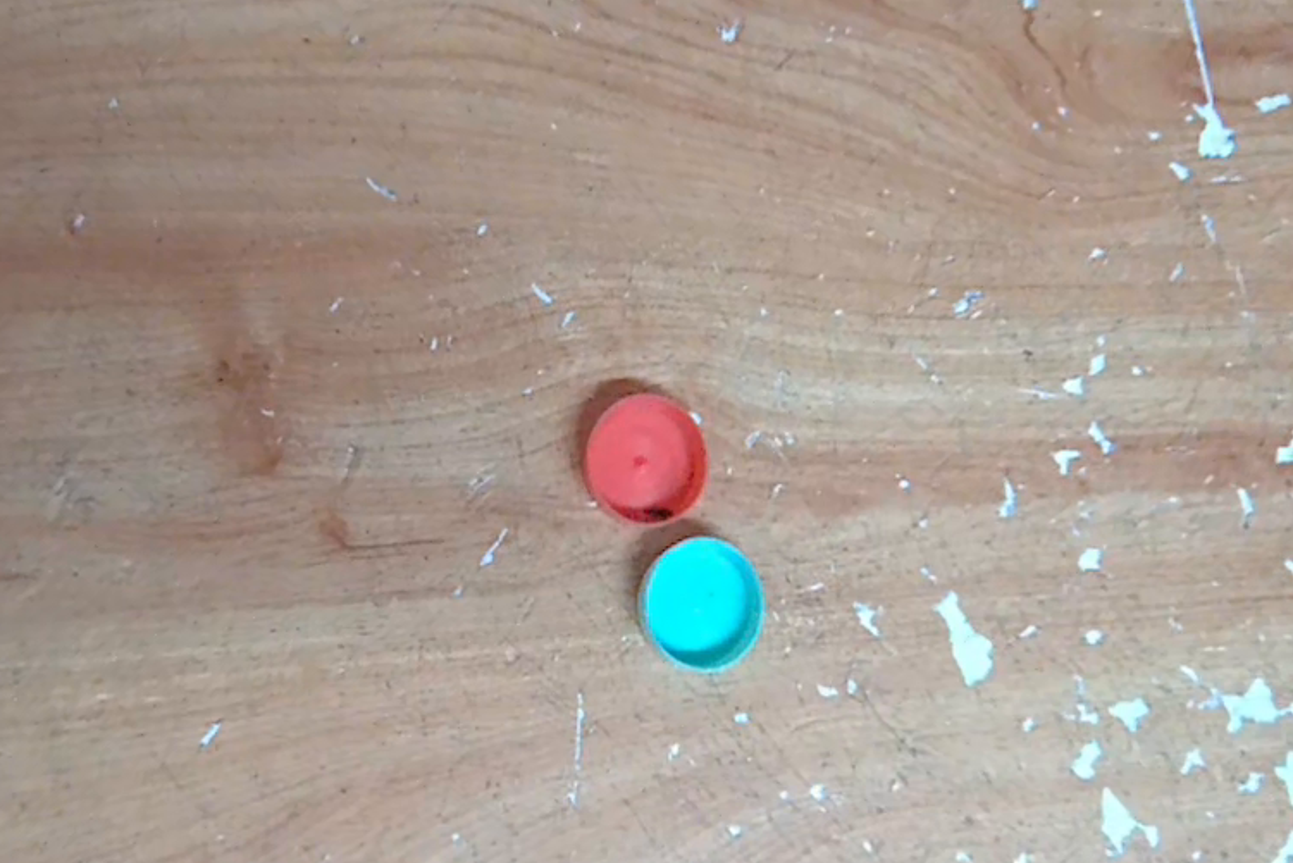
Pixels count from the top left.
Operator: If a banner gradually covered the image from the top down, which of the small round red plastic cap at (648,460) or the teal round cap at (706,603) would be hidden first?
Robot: The small round red plastic cap.
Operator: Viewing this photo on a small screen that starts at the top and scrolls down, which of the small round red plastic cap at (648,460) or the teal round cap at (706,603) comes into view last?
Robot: The teal round cap.
